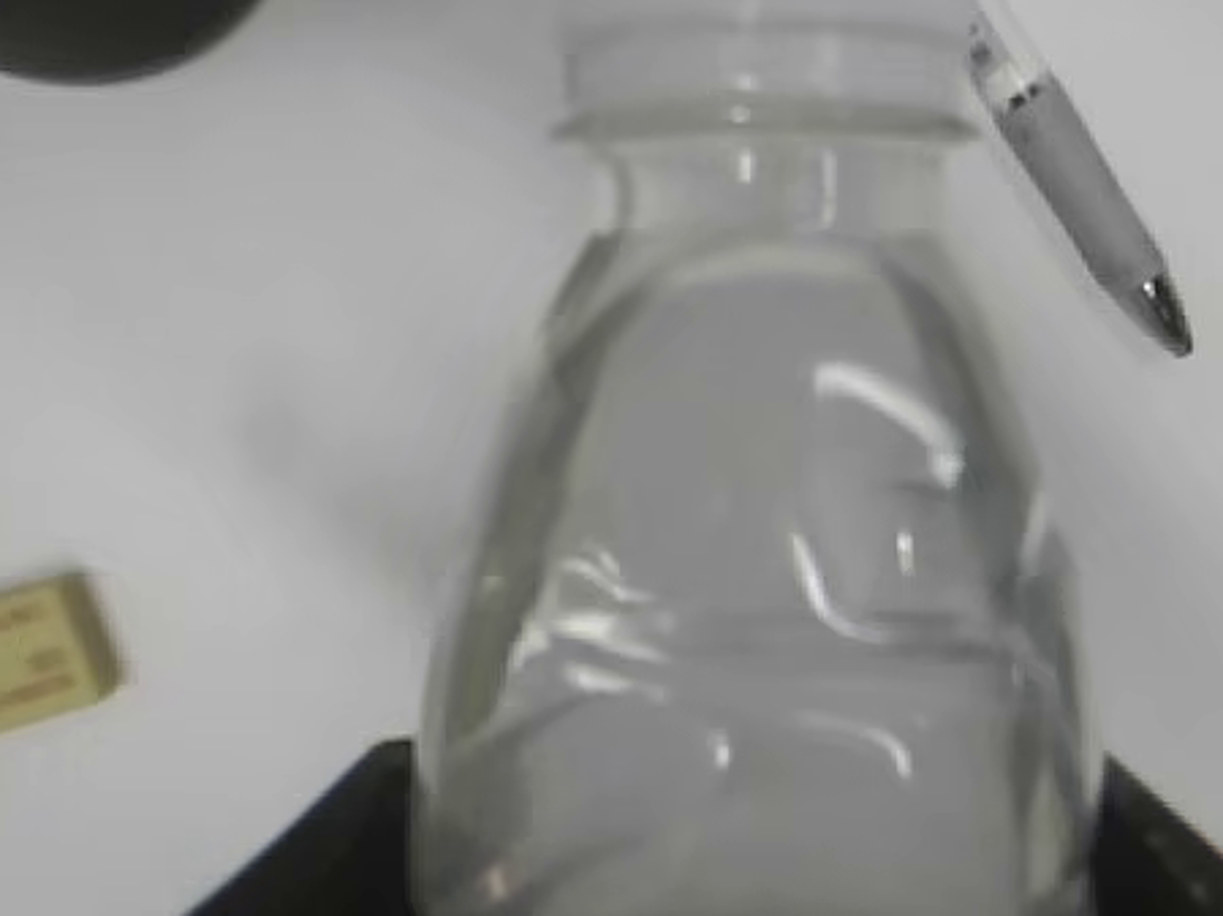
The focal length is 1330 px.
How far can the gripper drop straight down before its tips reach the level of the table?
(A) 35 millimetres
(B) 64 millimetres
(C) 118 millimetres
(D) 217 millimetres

(C)

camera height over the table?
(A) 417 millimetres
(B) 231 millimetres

(B)

